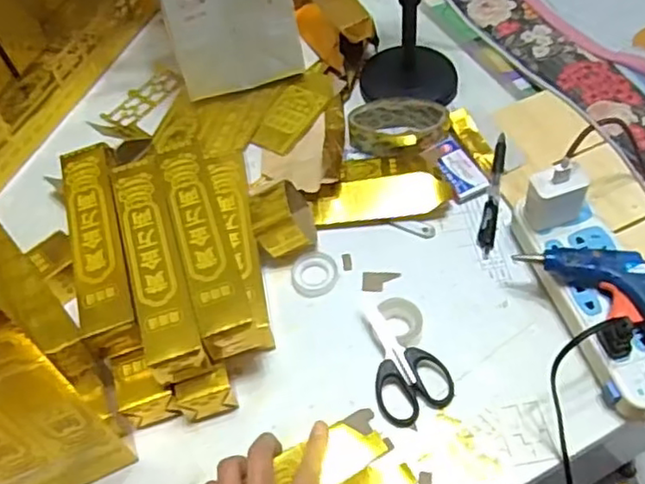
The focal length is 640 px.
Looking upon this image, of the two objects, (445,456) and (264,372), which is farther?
(264,372)

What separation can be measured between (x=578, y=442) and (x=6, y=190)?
0.61 metres

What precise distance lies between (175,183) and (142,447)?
223 mm

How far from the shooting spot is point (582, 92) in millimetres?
1122

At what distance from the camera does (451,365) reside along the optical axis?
532mm

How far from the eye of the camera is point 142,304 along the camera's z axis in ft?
1.64

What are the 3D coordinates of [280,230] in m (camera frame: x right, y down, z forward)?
(-0.038, -0.010, 0.577)

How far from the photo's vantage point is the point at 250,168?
0.69 m

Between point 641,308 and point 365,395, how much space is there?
8.92 inches

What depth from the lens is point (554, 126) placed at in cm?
65.9

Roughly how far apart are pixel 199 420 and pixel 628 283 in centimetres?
36.0

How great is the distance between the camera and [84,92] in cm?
77.4

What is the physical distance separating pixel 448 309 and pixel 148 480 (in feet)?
0.93

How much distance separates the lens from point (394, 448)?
1.643ft

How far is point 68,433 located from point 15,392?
0.07 meters

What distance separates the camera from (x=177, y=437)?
1.731 feet

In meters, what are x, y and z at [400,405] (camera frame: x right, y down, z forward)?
(0.062, 0.131, 0.515)

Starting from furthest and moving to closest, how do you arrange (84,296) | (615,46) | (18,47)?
1. (615,46)
2. (18,47)
3. (84,296)

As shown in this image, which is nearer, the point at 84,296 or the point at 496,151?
the point at 84,296

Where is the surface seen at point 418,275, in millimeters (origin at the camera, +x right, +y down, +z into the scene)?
(87, 30, 583)

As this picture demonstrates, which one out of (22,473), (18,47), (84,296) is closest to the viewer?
(22,473)

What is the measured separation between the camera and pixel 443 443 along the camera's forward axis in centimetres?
49.9
